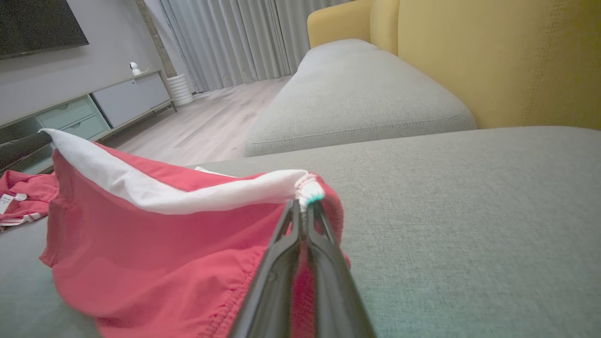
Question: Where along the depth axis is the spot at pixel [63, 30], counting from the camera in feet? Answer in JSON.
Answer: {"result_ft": 6.1}

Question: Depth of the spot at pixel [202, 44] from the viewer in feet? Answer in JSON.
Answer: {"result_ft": 11.0}

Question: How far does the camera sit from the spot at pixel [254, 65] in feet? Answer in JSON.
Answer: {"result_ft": 11.2}

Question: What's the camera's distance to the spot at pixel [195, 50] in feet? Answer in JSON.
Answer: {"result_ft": 11.2}

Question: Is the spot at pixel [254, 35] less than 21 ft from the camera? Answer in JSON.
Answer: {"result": true}

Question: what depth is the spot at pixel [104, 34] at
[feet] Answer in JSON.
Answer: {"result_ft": 7.5}

